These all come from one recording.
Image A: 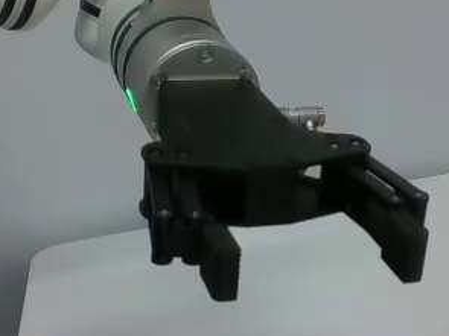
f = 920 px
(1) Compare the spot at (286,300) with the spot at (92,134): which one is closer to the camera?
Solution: The spot at (286,300).
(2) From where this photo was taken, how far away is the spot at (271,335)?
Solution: Around 25.0 inches.
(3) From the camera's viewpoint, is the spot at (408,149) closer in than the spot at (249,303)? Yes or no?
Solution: No.
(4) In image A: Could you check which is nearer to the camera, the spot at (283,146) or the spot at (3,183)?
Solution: The spot at (283,146).
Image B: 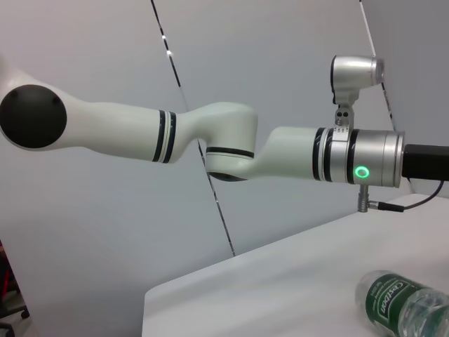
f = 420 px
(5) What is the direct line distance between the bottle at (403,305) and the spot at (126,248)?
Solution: Around 23.0 inches.
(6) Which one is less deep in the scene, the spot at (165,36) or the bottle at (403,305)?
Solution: The bottle at (403,305).
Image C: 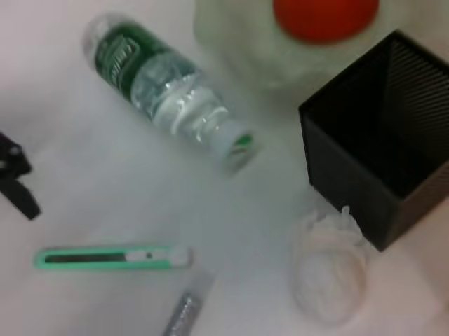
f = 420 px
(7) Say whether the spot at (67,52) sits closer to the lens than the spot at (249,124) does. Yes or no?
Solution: No.
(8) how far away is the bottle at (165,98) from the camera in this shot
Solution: Around 13.0 inches.
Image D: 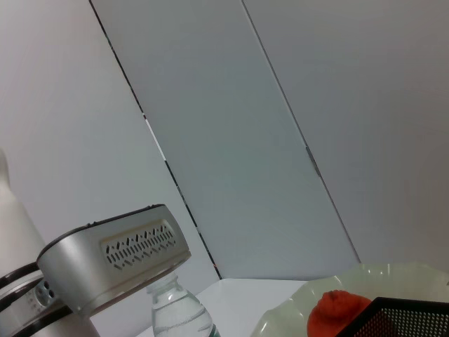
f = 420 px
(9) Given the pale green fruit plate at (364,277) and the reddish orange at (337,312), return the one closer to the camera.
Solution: The reddish orange.
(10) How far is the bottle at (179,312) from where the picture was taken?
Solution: Around 16.3 inches.
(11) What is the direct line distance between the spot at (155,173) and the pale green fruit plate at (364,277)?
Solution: Around 21.2 inches.
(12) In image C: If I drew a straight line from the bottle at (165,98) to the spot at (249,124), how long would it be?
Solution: Around 2.9 inches.
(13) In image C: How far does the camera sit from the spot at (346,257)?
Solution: Around 11.5 inches.
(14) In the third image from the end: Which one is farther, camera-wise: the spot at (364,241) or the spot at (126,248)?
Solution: The spot at (126,248).
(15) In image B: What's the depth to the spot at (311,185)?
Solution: Around 35.8 inches.
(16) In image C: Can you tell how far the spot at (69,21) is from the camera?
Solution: Around 18.6 inches.
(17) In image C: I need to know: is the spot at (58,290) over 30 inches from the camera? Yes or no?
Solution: No.
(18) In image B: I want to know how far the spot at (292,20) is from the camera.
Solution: Around 34.1 inches.
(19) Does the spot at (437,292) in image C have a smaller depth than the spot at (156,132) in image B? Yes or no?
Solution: Yes.
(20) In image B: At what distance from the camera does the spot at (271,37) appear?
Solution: Around 34.1 inches.
